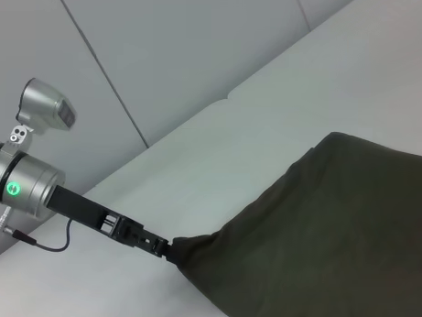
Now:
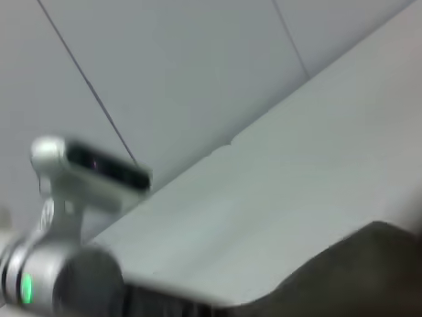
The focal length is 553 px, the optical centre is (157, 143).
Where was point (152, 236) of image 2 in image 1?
[145, 192]
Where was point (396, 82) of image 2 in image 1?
[400, 37]
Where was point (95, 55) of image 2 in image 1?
[88, 3]
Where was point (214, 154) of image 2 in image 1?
[210, 108]
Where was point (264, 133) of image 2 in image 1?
[261, 87]
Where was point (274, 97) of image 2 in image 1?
[273, 50]
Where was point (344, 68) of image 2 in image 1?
[347, 20]
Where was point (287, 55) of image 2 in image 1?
[288, 6]
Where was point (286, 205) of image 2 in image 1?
[281, 164]
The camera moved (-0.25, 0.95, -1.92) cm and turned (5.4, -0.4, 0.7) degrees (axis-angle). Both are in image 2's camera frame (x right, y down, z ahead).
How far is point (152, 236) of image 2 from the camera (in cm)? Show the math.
Match in image 1: (145, 192)
Lens distortion: small
Without the rotation = (145, 192) rotated by (-5.4, 0.4, -0.7) degrees = (150, 245)
Shift in y = 245 − 236 = 9 px, too small to triangulate
Depth ≈ 83.2 cm
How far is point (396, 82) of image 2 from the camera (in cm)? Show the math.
Match in image 1: (400, 37)
Lens distortion: small
Without the rotation = (400, 37) rotated by (-5.4, 0.4, -0.7) degrees = (400, 87)
Shift in y = 87 − 82 = 5 px, too small to triangulate
Depth ≈ 85.4 cm
